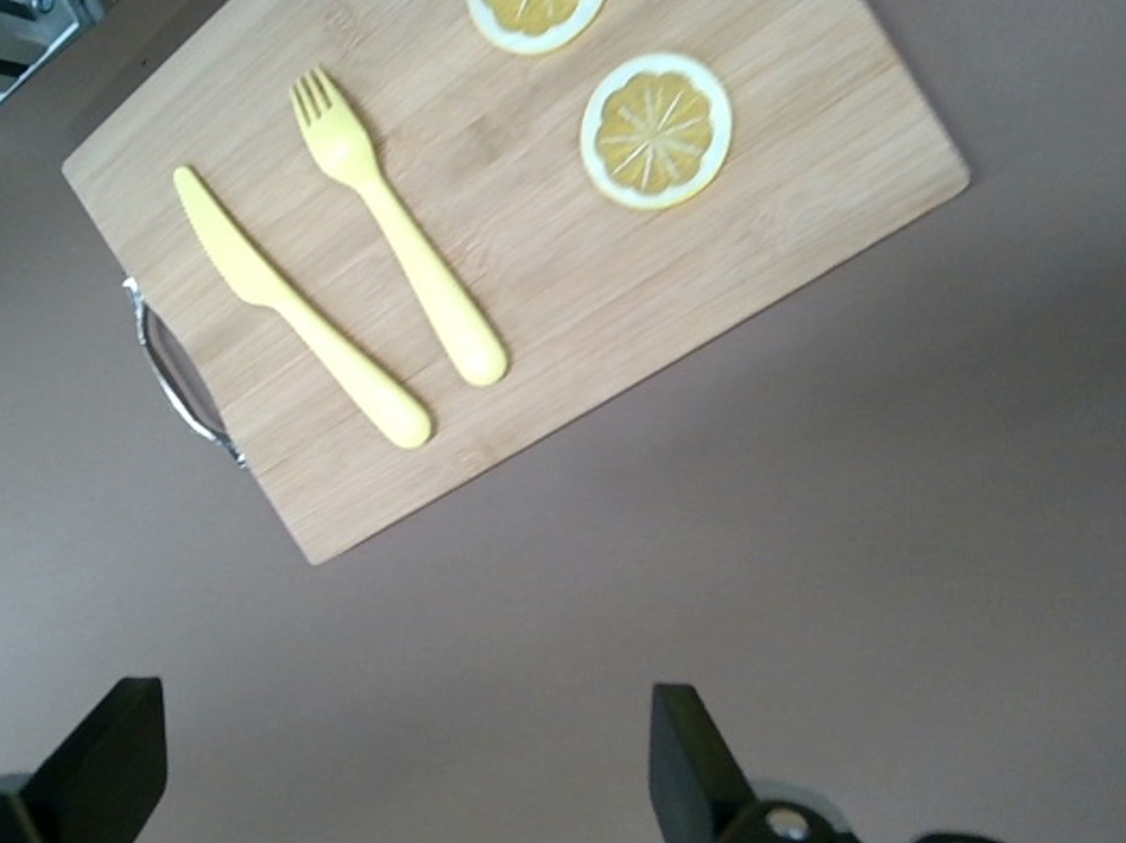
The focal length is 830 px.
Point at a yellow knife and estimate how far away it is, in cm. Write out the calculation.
Position in the image: (298, 307)
Edge pixels: (175, 191), (422, 443)
Apparent span = √((422 − 175)² + (443 − 191)²) = 353 px
Actual span ≈ 16.9 cm
Depth = focal length × actual span ÷ apparent span = 830 × 16.9 ÷ 353 = 39.7 cm
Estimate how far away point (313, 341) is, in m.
0.383
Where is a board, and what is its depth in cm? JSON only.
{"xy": [529, 204], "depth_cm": 34.8}
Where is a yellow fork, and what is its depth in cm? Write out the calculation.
Position in the image: (403, 249)
Edge pixels: (298, 79), (498, 380)
Apparent span = √((498 − 298)² + (380 − 79)²) = 361 px
Actual span ≈ 16.1 cm
Depth = focal length × actual span ÷ apparent span = 830 × 16.1 ÷ 361 = 37.0 cm
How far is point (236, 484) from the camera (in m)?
0.431
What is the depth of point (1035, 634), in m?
0.336
